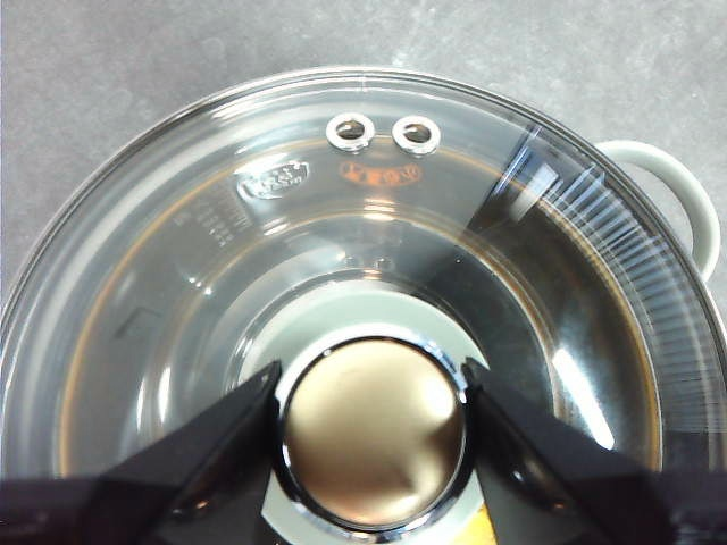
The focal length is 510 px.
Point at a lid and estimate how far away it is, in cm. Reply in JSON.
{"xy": [307, 207], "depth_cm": 16.9}
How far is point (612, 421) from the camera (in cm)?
16.0
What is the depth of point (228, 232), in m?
0.165
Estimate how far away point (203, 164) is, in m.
0.159
